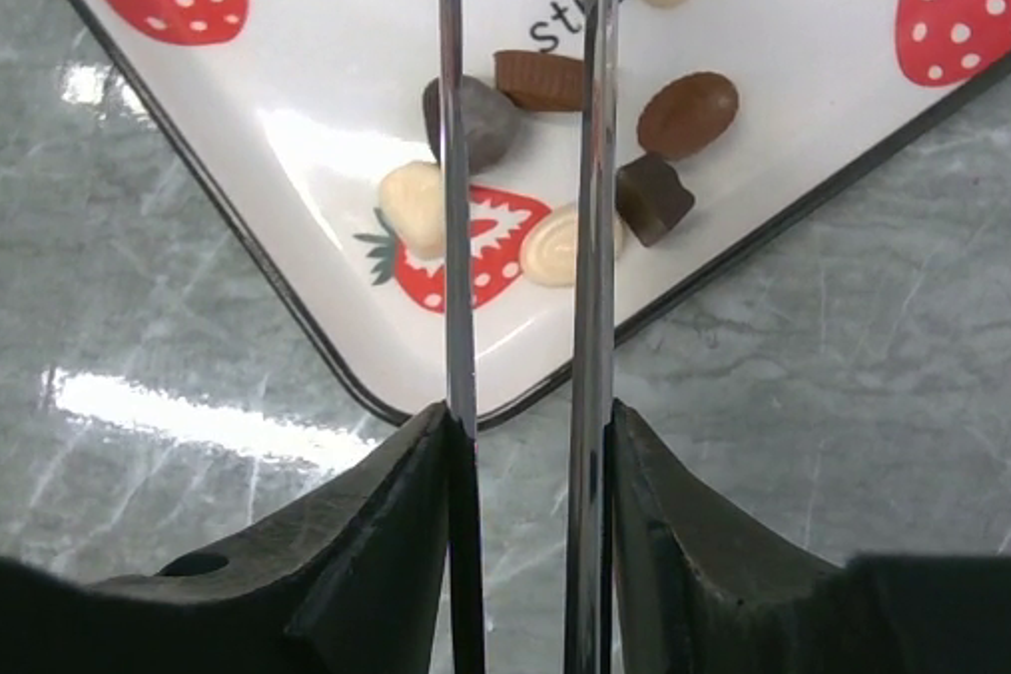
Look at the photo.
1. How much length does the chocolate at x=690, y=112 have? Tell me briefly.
The true length of the chocolate at x=690, y=112, not its pixel size, is 35 millimetres.
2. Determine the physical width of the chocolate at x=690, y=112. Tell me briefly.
The real-world width of the chocolate at x=690, y=112 is close to 24 millimetres.
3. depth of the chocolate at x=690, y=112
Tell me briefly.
Seen from the camera, the chocolate at x=690, y=112 lies at a depth of 261 millimetres.
